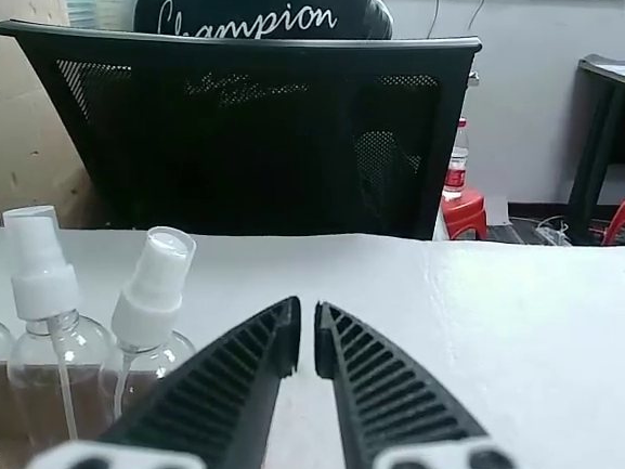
Operator: If I'm looking through this camera, how far away is the black chair at 236,131? Reply in plain English.
Robot: 52.4cm from the camera.
Operator: Which of these is closer to the viewer: the spot at 606,312 or the spot at 328,5? Reply in plain English.
Robot: The spot at 606,312 is nearer the lens.
Operator: camera to the spot at 445,193 distance pls
Reply in plain English.
Robot: The camera is 136.6cm from the spot at 445,193.
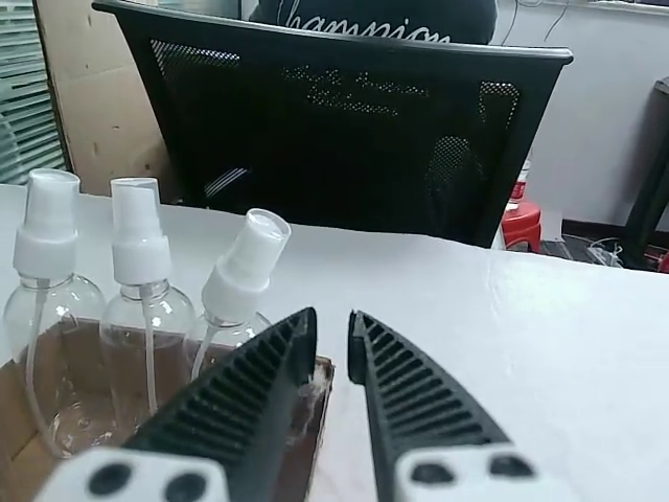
Operator: If I'm looking through this camera, how far away is the spot at 47,142? Reply in plain English.
Robot: 100.8cm from the camera.
Operator: Which of these is closer to the viewer: the chair at 346,126 or the bottles at 37,324? Reply in plain English.
Robot: The bottles is nearer the lens.
Operator: camera to the spray tops at 46,226 distance pls
Reply in plain English.
Robot: The camera is 19.3cm from the spray tops at 46,226.
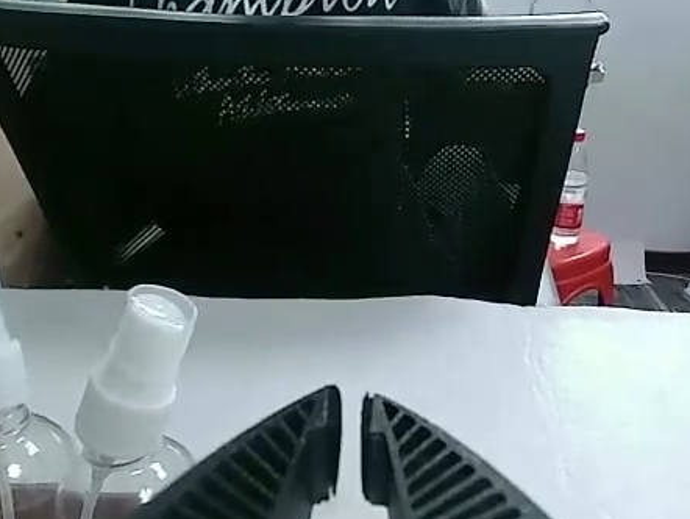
Operator: If I'm looking through this camera, how far away is the spot at 416,436? Reply in plain English.
Robot: 12.1cm from the camera.
Operator: Which of these is closer to the viewer: the pale wall at 668,38 or the spot at 554,410? Reply in plain English.
Robot: The spot at 554,410 is nearer the lens.
Operator: camera to the spot at 345,325 distance pls
Reply in plain English.
Robot: The camera is 46.1cm from the spot at 345,325.
